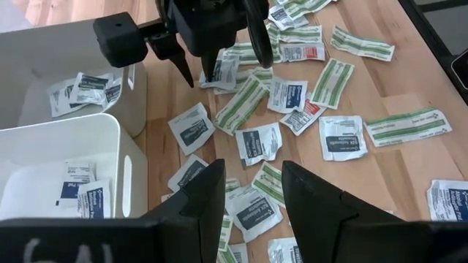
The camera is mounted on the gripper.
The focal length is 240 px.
(1) With pixel columns counted from the left edge, is the white bin seen at (x=86, y=138)'s column minus the centre column negative or positive?
Solution: negative
(2) To move the white bin seen at (x=86, y=138) farther from the middle of the picture, which way would it have to go, right or left?
Solution: left
